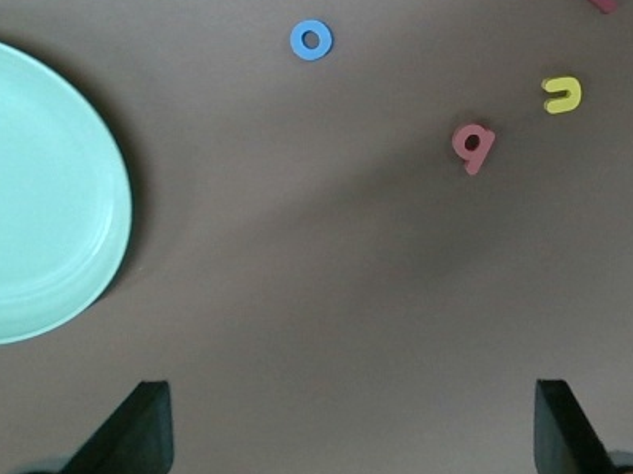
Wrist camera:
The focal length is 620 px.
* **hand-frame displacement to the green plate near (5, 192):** 23.6 centimetres left, 2.2 centimetres up, 22.4 centimetres forward.
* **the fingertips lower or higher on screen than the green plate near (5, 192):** Lower.
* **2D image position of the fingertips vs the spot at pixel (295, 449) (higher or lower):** Higher.
